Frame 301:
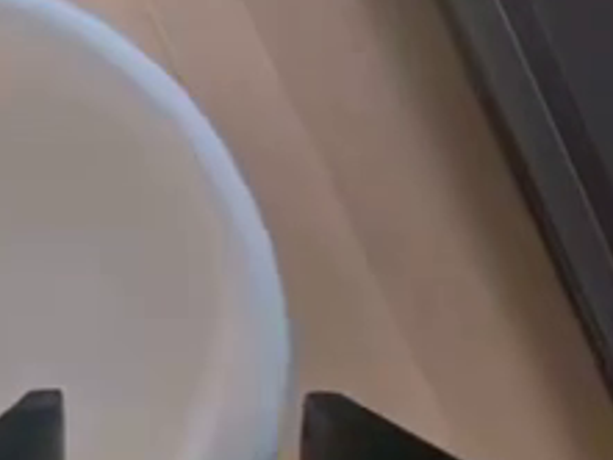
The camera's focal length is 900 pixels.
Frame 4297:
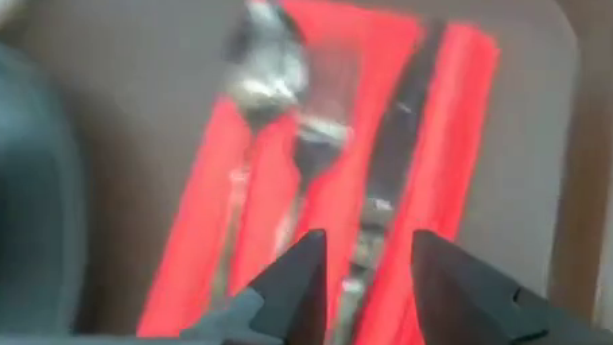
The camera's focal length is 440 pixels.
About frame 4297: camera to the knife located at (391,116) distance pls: about 17.9 cm
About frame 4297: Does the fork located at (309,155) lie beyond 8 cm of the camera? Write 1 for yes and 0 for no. 1
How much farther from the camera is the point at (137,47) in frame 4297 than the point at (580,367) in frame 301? 3.7 cm
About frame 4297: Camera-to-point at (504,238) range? about 16.0 cm
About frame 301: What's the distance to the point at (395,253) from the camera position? about 18.8 cm
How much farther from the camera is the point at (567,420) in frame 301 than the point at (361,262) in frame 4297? 2.8 cm
